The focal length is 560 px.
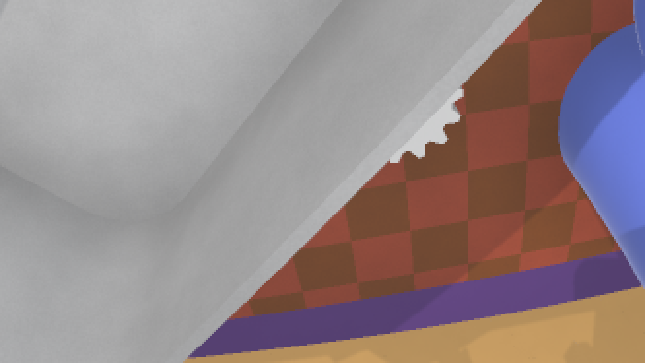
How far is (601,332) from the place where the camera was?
58.0 cm

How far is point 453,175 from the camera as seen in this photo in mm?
197

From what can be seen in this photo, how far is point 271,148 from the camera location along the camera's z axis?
0.14 metres

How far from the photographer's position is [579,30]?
0.550ft

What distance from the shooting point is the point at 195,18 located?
0.508ft

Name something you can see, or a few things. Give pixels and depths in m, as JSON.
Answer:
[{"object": "bin", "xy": [74, 84], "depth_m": 0.162}]

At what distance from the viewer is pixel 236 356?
633mm

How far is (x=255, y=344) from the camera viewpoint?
245 millimetres

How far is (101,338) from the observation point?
15.0 centimetres
